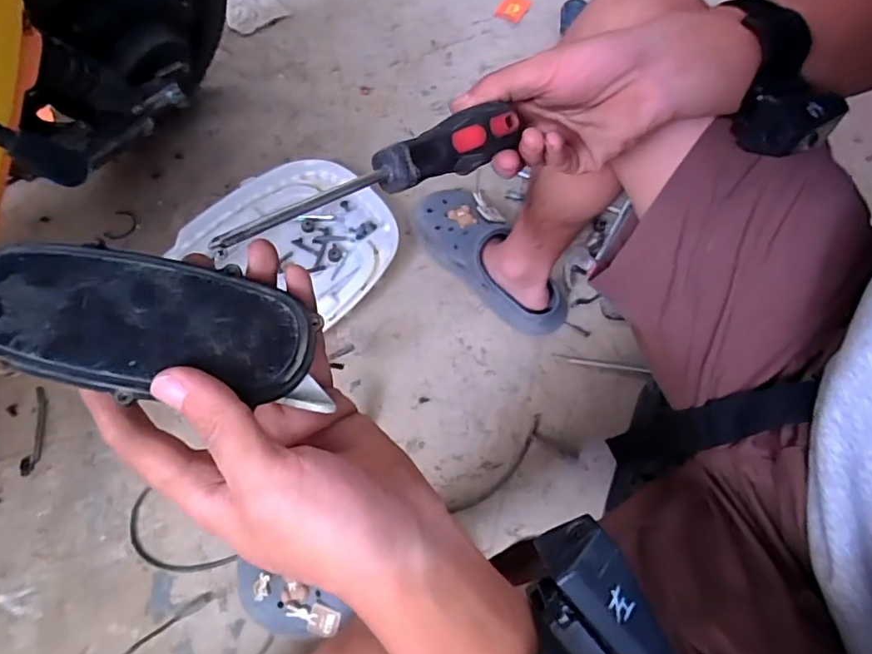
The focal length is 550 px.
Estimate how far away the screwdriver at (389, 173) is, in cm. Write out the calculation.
Opposite edges: (220, 253), (515, 111)
Real size across the line of sight: about 16.3 cm
Size in pixels = sqrt((515 - 220)^2 + (253 - 111)^2) = 327 px
Distance = focal length * real size / size in pixels = 550 * 16.3 / 327 = 27.4 cm
